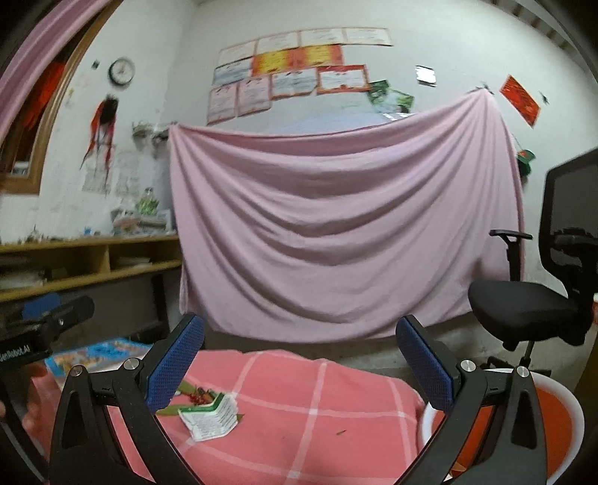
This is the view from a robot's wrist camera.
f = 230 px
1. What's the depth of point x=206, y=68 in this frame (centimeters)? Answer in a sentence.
Point x=206, y=68 has a depth from the camera of 114.1 centimeters.
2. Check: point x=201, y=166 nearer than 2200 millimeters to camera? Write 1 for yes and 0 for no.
1
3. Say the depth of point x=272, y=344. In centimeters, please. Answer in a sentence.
The camera is separated from point x=272, y=344 by 109.9 centimeters.
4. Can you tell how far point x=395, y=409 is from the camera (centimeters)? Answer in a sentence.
The depth of point x=395, y=409 is 20.7 centimeters.
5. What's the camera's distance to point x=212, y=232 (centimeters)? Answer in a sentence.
Point x=212, y=232 is at a depth of 106.6 centimeters.
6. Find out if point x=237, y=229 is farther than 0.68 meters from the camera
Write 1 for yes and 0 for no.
1
